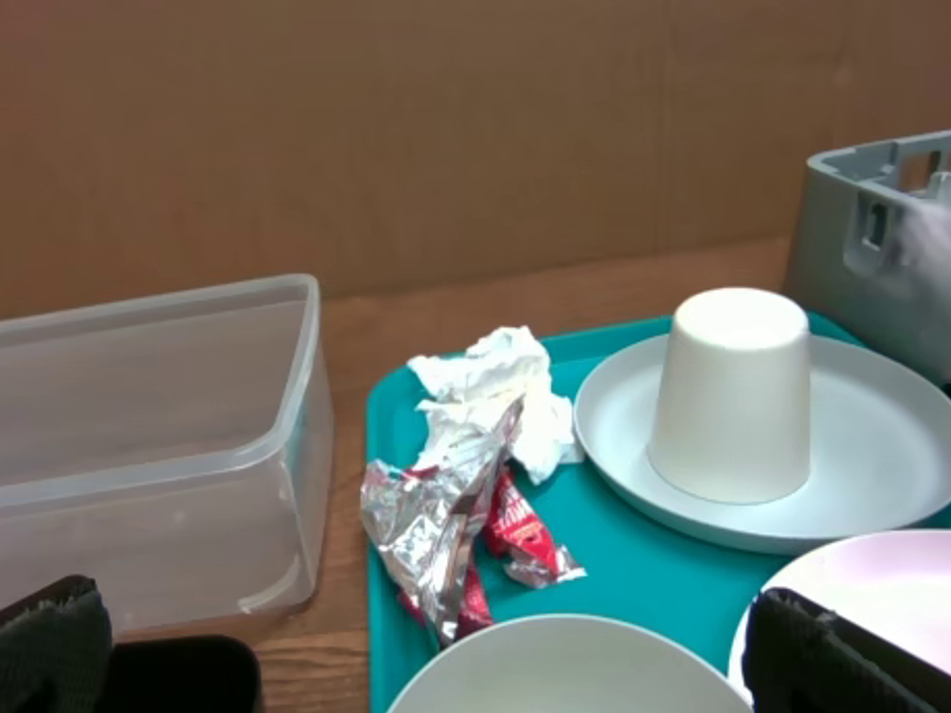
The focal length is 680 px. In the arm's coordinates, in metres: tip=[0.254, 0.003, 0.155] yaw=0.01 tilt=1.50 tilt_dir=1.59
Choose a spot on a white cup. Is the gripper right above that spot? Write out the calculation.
White cup: at (732, 394)
Spot straight below the gripper: below the image
Error right in the image ~ 0.123 m
Error up in the image ~ 0.186 m
Image right, in the arm's axes = (cos(yaw), sin(yaw)) = (cos(0.01), sin(0.01)) = (1.000, 0.010)
Image up, in the arm's axes = (-sin(yaw), cos(yaw)) = (-0.010, 1.000)
Move = error right * image right + error up * image up = 0.123 * (1.000, 0.010) + 0.186 * (-0.010, 1.000) = (0.121, 0.187) m
New position = tip + move = (0.254, 0.003) + (0.121, 0.187) = (0.375, 0.190) m
Length of the move = sqrt(0.121**2 + 0.187**2) = 0.223 m
Lined up (within 0.02 m)? 0.223 >= 0.02, so no
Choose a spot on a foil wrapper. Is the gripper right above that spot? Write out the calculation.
Foil wrapper: at (425, 517)
Spot straight below the gripper: below the image
Error right in the image ~ -0.016 m
Error up in the image ~ 0.154 m
Image right, in the arm's axes = (cos(yaw), sin(yaw)) = (cos(0.01), sin(0.01)) = (1.000, 0.010)
Image up, in the arm's axes = (-sin(yaw), cos(yaw)) = (-0.010, 1.000)
Move = error right * image right + error up * image up = -0.016 * (1.000, 0.010) + 0.154 * (-0.010, 1.000) = (-0.018, 0.154) m
New position = tip + move = (0.254, 0.003) + (-0.018, 0.154) = (0.236, 0.157) m
Length of the move = sqrt((-0.018)**2 + 0.154**2) = 0.155 m
Lined up (within 0.02 m)? 0.155 >= 0.02, so no
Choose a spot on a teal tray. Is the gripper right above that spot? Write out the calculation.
Teal tray: at (635, 564)
Spot straight below the gripper: below the image
Error right in the image ~ 0.073 m
Error up in the image ~ 0.153 m
Image right, in the arm's axes = (cos(yaw), sin(yaw)) = (cos(0.01), sin(0.01)) = (1.000, 0.010)
Image up, in the arm's axes = (-sin(yaw), cos(yaw)) = (-0.010, 1.000)
Move = error right * image right + error up * image up = 0.073 * (1.000, 0.010) + 0.153 * (-0.010, 1.000) = (0.071, 0.154) m
New position = tip + move = (0.254, 0.003) + (0.071, 0.154) = (0.325, 0.157) m
Length of the move = sqrt(0.071**2 + 0.154**2) = 0.170 m
Lined up (within 0.02 m)? 0.170 >= 0.02, so no
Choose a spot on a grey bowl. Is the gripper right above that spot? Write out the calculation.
Grey bowl: at (595, 664)
Spot straight below the gripper: below the image
Error right in the image ~ 0.041 m
Error up in the image ~ 0.081 m
Image right, in the arm's axes = (cos(yaw), sin(yaw)) = (cos(0.01), sin(0.01)) = (1.000, 0.010)
Image up, in the arm's axes = (-sin(yaw), cos(yaw)) = (-0.010, 1.000)
Move = error right * image right + error up * image up = 0.041 * (1.000, 0.010) + 0.081 * (-0.010, 1.000) = (0.040, 0.081) m
New position = tip + move = (0.254, 0.003) + (0.040, 0.081) = (0.294, 0.084) m
Length of the move = sqrt(0.040**2 + 0.081**2) = 0.090 m
Lined up (within 0.02 m)? 0.090 >= 0.02, so no
